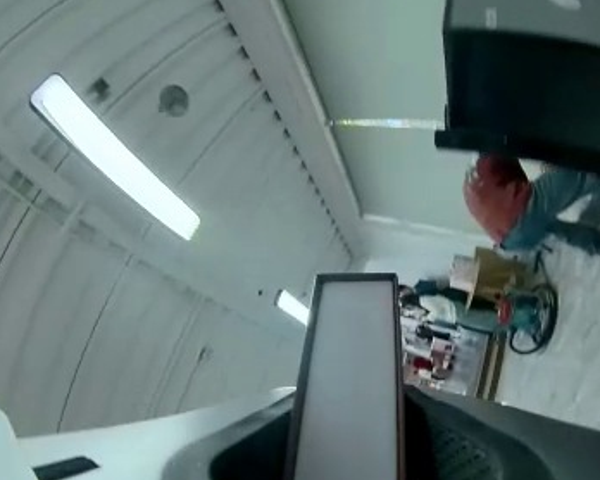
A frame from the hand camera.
> Please identify which of the surface at (318, 28) and the surface at (423, 209) is nearest the camera.
Between the surface at (318, 28) and the surface at (423, 209), the one closer to the camera is the surface at (318, 28).
> At what distance from the camera does the surface at (537, 280) appear?
The camera sees the surface at (537, 280) at a depth of 2.06 m.
> dist the surface at (240, 82) to the surface at (368, 249)?
The direct distance between the surface at (240, 82) and the surface at (368, 249) works out to 3.41 m.
